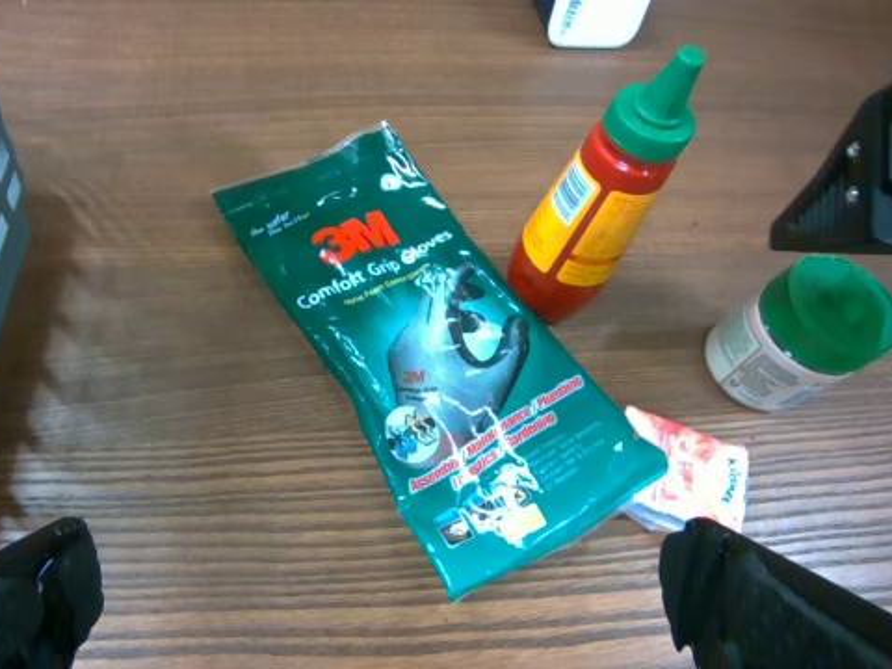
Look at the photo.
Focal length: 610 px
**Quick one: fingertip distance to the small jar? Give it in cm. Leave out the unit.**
32.0

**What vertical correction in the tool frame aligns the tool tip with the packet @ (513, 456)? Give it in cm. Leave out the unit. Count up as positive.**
-12.5

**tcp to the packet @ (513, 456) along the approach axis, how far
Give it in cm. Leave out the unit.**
18.8

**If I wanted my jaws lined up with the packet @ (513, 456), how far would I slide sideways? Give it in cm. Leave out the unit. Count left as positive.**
-6.6

